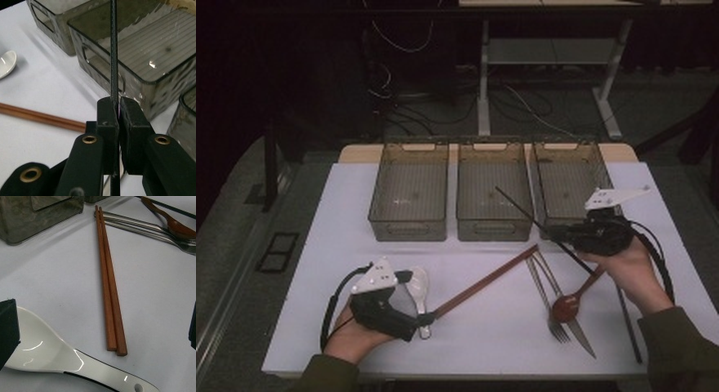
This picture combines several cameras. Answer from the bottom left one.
I want to know how far point column 22, row 230 is from the camera.
[A] 20.6 centimetres [B] 11.2 centimetres
A
the depth at the white spoon at column 50, row 353?
[A] 12.4 centimetres [B] 4.0 centimetres [C] 8.5 centimetres [D] 5.8 centimetres
A
Taking depth into account, what's the distance between the white spoon at column 50, row 353 and point column 96, row 377?
[A] 3.6 centimetres [B] 5.1 centimetres [C] 2.6 centimetres [D] 7.2 centimetres
A
In terms of distance to the camera, which is greater: point column 95, row 376 or point column 18, row 305?
[A] point column 95, row 376 [B] point column 18, row 305
B
how about point column 96, row 377, is it farther than 20 centimetres from the camera
[A] No [B] Yes
A
What's the z-distance of point column 74, row 205 from the camera?
[A] 26.8 centimetres [B] 38.3 centimetres
A
